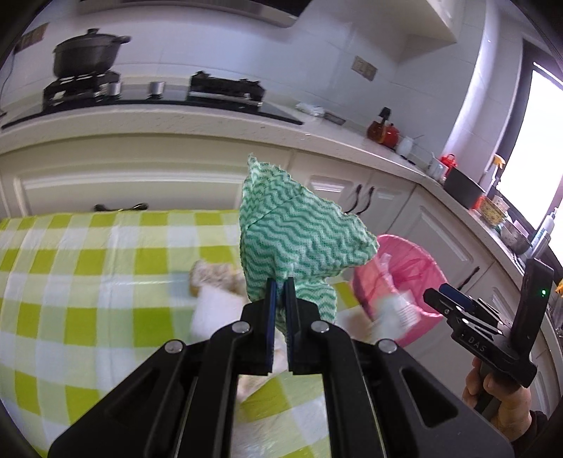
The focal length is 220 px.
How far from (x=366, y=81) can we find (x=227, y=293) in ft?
4.192

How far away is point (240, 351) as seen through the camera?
0.232ft

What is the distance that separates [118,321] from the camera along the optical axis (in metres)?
0.209

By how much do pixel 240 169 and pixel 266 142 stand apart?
0.081 metres

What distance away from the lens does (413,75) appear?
2.696 ft

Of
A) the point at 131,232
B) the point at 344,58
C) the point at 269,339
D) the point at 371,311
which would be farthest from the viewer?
the point at 344,58

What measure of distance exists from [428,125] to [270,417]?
4.145 ft

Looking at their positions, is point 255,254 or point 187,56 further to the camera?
point 187,56

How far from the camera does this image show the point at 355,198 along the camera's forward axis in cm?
66.0

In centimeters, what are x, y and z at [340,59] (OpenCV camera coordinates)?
(30.5, -87.5, 81.5)

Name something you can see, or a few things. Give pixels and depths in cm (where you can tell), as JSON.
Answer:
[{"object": "checked table", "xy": [88, 254]}, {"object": "green-and-white wavy cloth", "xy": [299, 240], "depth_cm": 13.3}]

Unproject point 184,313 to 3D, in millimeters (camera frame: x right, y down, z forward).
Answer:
(-131, 111, 261)

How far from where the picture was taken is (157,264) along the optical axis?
0.994 ft

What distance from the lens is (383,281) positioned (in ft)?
1.110

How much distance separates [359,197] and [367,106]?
796 millimetres

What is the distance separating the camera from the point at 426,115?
2.697ft

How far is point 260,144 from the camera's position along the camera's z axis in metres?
0.416

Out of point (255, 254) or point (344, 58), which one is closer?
point (255, 254)
